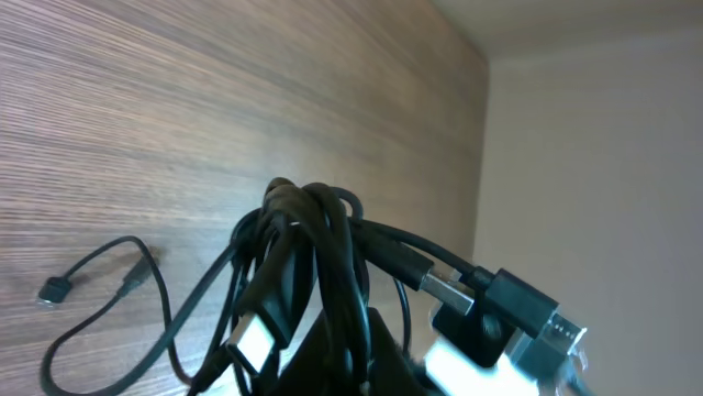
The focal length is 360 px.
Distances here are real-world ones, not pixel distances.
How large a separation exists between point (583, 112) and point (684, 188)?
0.211 meters

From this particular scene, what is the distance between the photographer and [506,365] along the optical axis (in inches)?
6.41

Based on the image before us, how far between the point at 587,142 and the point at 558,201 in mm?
125

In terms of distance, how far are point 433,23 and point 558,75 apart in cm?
31.6

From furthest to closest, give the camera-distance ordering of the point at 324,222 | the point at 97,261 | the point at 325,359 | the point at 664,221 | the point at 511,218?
the point at 511,218 > the point at 664,221 > the point at 97,261 > the point at 324,222 > the point at 325,359

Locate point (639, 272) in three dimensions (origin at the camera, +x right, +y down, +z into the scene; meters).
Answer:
(0.506, 0.129, 0.619)

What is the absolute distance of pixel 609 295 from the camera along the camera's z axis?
64.3 centimetres

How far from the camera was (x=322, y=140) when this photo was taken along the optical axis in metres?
0.427

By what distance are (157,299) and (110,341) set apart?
0.042m

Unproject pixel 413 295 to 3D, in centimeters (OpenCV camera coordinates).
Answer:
(10.5, 16.5, 60.9)

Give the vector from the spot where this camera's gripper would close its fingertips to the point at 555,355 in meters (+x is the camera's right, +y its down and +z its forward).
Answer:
(0.091, 0.036, 0.061)

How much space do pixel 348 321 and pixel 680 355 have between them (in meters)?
0.770

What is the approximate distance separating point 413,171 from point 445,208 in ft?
0.458

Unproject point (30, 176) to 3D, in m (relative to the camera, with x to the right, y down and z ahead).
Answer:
(-0.211, -0.015, 0.230)

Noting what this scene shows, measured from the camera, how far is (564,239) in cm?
69.9

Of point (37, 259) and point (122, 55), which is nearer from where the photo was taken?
point (37, 259)

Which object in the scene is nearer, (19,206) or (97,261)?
(19,206)

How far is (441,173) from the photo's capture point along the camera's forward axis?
0.660 m

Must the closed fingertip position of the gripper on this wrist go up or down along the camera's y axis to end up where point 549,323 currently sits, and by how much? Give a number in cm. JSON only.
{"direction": "down", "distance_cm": 2.4}

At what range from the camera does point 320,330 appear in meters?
0.077

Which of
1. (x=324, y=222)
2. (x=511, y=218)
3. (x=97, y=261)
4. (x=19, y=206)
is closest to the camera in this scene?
(x=324, y=222)

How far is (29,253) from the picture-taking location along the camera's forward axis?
0.762 feet

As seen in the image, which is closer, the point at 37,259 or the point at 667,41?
the point at 37,259

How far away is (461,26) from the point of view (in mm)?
672

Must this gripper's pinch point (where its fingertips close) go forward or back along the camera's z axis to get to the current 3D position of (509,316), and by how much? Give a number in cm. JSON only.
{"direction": "forward", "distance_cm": 7.1}

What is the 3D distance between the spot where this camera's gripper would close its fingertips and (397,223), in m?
0.472

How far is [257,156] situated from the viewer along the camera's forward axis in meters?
0.360
